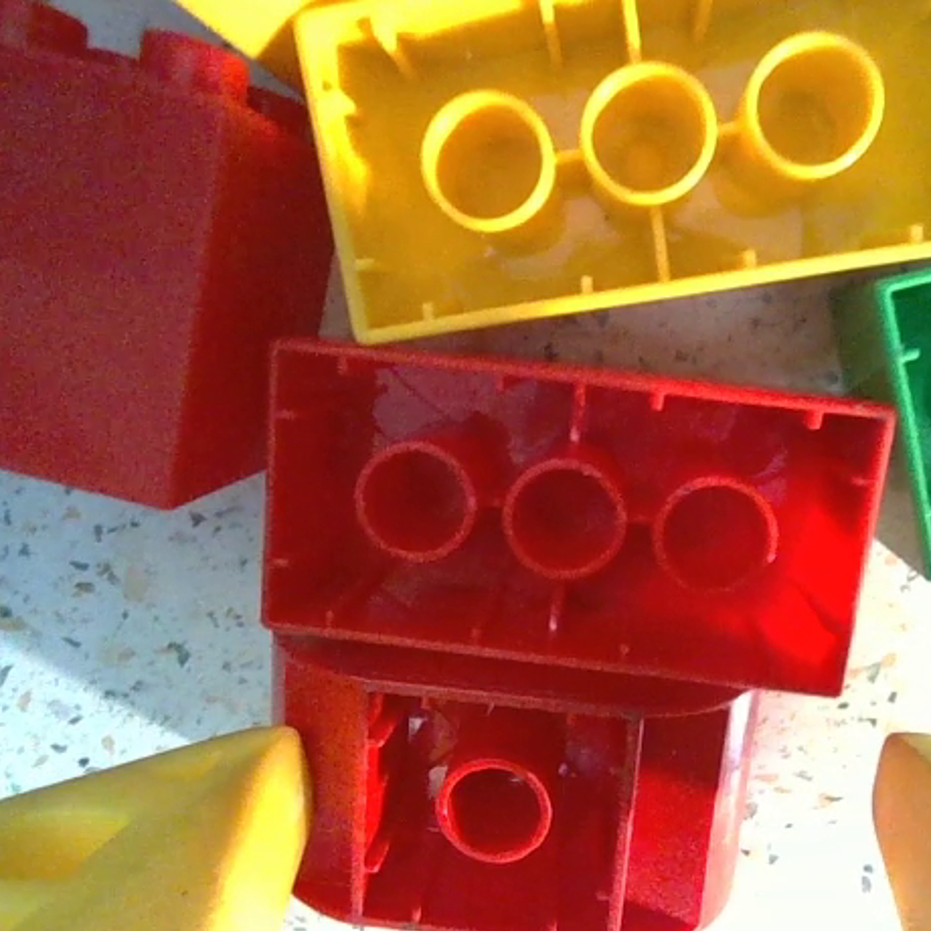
[request] If you pan a magnifier upward starting at the photo's bottom edge, which of the yellow brick at <658, 164> or the small red brick at <506, 810> does it pass over first?
[reply] the small red brick
[request] Compared with the spot now at the image centre, does the yellow brick at <658, 164> slip out of the picture later or earlier when the camera turns right?
[reply] later
[request] Rotate this picture by 180°. Which side is the small red brick at <506, 810> on relative to the yellow brick at <658, 164>, right or left?
[reply] right
